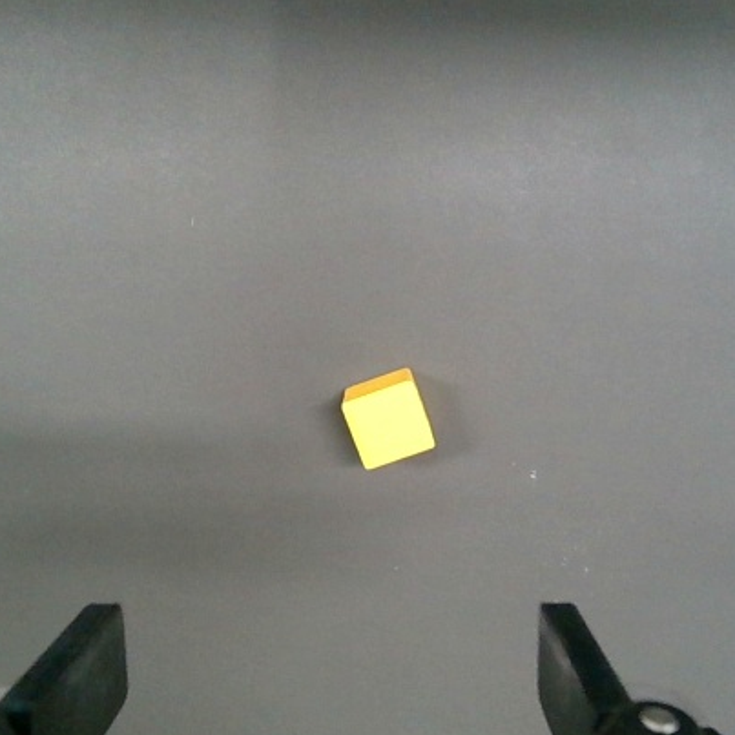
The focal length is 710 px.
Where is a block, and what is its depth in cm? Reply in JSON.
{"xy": [387, 420], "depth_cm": 47.2}
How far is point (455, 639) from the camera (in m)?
0.556
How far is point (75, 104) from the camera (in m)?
0.482
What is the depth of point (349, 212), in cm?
49.3
